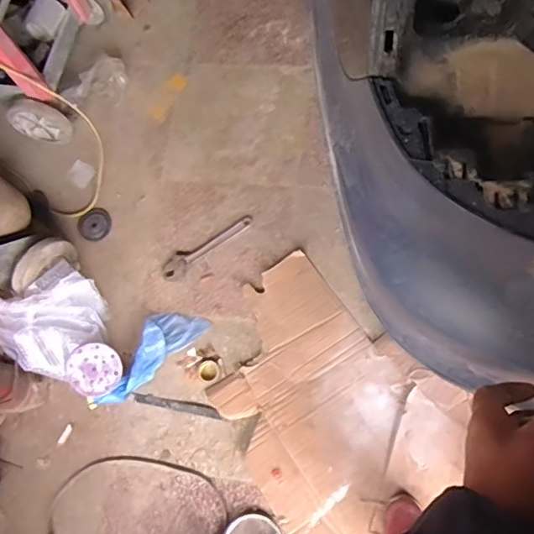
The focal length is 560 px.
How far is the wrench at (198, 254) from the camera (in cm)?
156.2
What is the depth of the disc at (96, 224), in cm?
163.4
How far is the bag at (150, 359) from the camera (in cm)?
149.4
